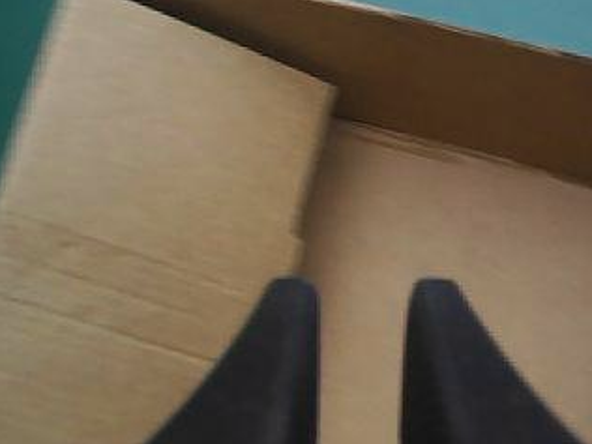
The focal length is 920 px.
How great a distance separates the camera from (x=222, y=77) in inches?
12.04

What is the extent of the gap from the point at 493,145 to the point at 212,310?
0.428ft

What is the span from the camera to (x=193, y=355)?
305 mm

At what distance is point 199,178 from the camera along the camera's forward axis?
0.997ft

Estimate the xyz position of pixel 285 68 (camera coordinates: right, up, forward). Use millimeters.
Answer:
(-4, 53, 317)

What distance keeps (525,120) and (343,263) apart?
0.103 metres

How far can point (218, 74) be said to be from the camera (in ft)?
1.002

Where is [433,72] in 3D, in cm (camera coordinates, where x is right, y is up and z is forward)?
(4.4, 4.8, 29.3)

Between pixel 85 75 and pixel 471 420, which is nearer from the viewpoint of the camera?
pixel 471 420

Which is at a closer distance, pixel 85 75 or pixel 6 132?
pixel 85 75

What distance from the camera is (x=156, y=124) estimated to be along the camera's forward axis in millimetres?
298

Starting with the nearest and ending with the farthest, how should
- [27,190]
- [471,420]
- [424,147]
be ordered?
[471,420] → [27,190] → [424,147]

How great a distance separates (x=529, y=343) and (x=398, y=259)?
6.0 cm

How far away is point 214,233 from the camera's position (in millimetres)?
307

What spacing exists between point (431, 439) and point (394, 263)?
11.20 inches

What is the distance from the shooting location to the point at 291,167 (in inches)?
12.53

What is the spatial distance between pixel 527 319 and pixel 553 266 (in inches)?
0.90

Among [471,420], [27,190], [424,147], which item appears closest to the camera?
[471,420]

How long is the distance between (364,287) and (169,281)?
10.2cm

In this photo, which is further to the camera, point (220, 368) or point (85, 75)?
point (85, 75)

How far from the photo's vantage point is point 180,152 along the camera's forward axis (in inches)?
11.87

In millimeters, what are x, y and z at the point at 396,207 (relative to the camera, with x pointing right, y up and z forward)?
(41, 6, 381)

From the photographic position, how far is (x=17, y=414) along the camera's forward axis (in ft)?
0.966
